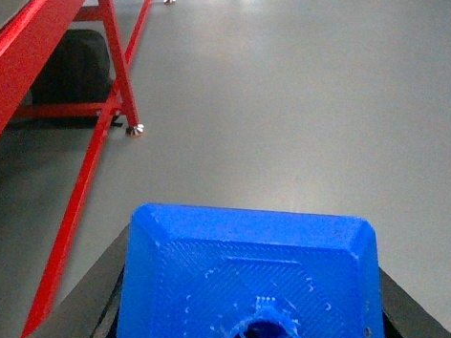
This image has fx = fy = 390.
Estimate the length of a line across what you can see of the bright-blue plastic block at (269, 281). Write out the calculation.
True span ≈ 4.5 cm
Endpoints: (123, 281), (379, 281)
Span in pixels = 379 - 123 = 256 px
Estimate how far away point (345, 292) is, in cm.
6.0
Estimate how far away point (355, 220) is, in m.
0.07
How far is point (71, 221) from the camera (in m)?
1.20
